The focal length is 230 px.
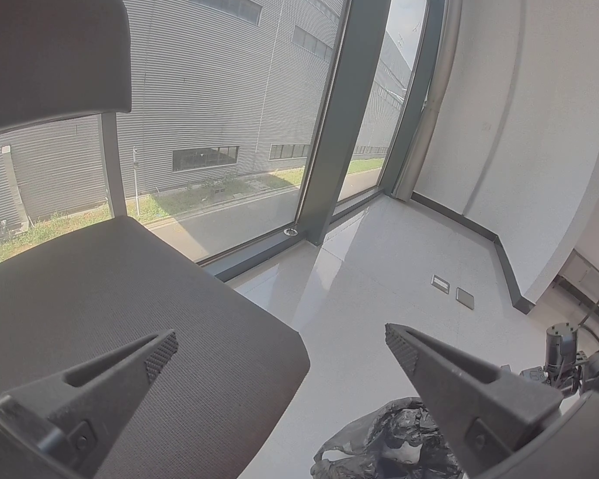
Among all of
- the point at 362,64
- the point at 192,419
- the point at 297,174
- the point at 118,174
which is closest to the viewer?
the point at 192,419

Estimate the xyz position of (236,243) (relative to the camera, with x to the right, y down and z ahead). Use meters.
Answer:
(-0.265, 0.020, 0.924)

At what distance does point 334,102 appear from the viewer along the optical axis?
872mm

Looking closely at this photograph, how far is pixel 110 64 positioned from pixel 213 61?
1.162ft

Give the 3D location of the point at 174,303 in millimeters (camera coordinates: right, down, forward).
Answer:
(-129, 69, 212)

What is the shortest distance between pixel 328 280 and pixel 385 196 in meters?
1.699

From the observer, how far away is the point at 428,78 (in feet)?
5.459

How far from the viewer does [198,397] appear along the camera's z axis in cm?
14.7

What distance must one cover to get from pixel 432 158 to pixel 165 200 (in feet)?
8.417

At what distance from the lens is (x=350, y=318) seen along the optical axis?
843mm

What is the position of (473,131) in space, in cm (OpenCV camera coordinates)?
(181.4, -103.9, 184.6)

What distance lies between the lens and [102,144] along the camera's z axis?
255mm

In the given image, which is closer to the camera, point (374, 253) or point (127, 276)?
point (127, 276)

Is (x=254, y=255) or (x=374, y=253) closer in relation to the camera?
(x=254, y=255)

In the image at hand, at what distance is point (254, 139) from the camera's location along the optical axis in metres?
0.715

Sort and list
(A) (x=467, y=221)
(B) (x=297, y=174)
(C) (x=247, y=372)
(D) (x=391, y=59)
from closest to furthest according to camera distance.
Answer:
(C) (x=247, y=372), (B) (x=297, y=174), (D) (x=391, y=59), (A) (x=467, y=221)

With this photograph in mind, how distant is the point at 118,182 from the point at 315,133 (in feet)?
2.821

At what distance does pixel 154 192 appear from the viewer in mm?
523

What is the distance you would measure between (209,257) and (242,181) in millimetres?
319

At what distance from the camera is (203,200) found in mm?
678

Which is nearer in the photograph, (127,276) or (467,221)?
(127,276)

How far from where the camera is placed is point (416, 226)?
1833mm

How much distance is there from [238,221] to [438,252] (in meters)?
1.421
